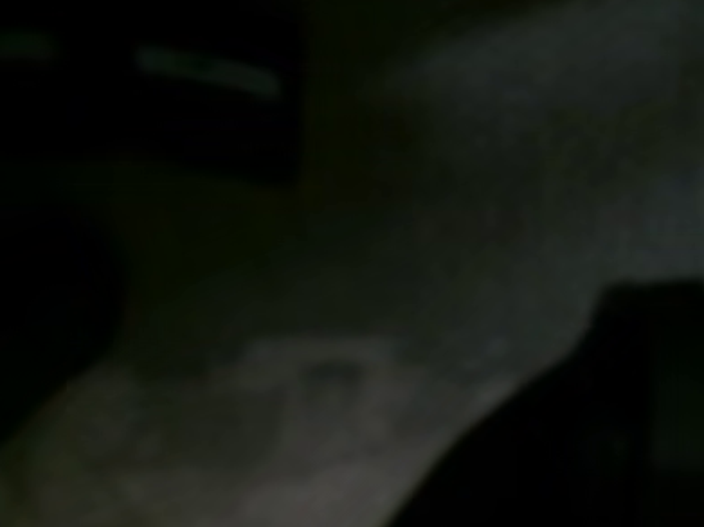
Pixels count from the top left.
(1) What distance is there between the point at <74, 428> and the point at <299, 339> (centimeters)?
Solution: approx. 24.6 centimeters
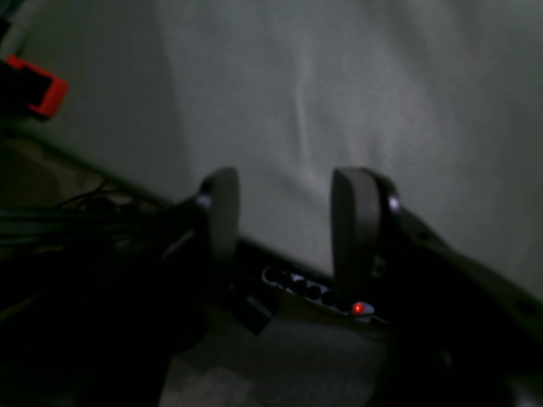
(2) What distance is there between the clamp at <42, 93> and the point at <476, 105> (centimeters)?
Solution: approx. 27.6 centimeters
